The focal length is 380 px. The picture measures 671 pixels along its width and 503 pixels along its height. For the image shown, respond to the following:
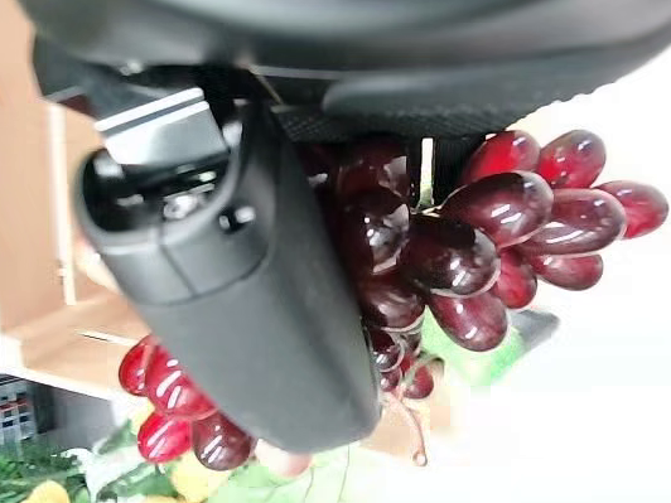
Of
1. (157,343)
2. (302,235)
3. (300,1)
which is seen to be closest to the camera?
(300,1)

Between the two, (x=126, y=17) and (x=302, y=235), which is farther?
(x=302, y=235)

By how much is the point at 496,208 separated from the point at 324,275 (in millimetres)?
51

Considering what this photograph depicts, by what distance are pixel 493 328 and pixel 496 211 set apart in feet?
0.10

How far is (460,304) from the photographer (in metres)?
0.10

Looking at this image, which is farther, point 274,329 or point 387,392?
point 387,392

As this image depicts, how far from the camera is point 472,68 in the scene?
0.170 feet

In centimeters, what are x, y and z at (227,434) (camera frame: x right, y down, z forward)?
(-2.7, 4.6, 9.6)

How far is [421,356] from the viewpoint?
0.13 m

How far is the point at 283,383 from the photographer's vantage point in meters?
0.07

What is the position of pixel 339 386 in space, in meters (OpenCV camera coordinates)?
(0.001, 0.026, 0.074)

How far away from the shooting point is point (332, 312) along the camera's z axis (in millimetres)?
70

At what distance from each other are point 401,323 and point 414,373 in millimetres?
42

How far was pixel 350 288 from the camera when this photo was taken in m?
0.08

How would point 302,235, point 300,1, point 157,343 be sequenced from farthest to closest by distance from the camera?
point 157,343 > point 302,235 > point 300,1

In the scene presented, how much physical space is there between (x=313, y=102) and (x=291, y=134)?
0.02 metres

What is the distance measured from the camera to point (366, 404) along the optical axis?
0.08 meters

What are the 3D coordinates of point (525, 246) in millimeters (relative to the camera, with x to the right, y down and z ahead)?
(57, -2, 113)

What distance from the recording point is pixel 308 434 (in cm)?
7.7

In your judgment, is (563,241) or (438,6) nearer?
(438,6)

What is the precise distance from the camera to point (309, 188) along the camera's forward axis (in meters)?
0.07

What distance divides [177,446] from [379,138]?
103 mm

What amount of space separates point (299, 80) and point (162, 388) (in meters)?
0.07
